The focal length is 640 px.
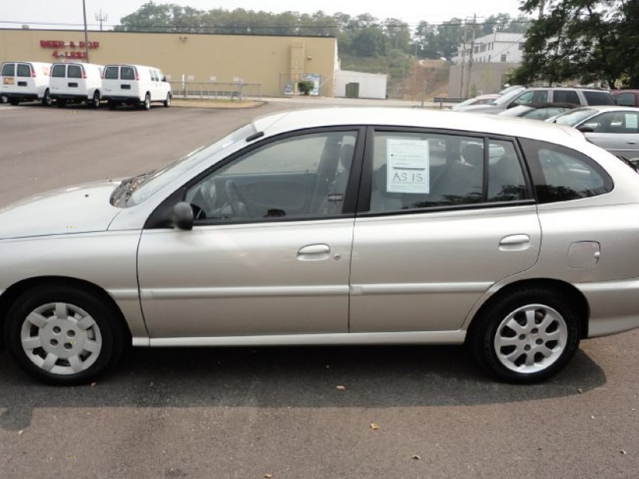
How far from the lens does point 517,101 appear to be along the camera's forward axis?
19.6 m

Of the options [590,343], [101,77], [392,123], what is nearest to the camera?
[392,123]

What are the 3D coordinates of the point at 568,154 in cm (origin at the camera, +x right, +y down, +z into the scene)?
(158, -54, 408)

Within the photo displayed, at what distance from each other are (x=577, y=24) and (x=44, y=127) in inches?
985

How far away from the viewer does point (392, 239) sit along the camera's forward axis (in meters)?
3.74

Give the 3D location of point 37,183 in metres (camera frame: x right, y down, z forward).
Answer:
(-4.70, -0.94, 10.52)

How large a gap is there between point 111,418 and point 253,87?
5923 centimetres

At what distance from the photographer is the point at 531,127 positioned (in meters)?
4.22

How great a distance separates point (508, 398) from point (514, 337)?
0.38 m

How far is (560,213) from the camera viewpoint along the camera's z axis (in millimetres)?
3916

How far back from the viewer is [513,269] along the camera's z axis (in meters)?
3.82

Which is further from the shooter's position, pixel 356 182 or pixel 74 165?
pixel 74 165

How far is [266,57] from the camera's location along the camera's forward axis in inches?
2434

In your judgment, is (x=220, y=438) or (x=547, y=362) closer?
(x=220, y=438)

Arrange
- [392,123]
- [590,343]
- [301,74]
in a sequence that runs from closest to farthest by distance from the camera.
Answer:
[392,123] → [590,343] → [301,74]

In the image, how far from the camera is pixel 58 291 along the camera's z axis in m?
3.67

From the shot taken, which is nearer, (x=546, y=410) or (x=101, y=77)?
(x=546, y=410)

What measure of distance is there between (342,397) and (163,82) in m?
33.0

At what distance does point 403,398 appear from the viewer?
12.7 ft

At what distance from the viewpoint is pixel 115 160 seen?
1354 centimetres

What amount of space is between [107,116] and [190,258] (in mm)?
24927

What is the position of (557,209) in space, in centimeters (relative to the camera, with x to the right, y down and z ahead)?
(146, -19, 393)

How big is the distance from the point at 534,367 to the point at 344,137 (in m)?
1.88
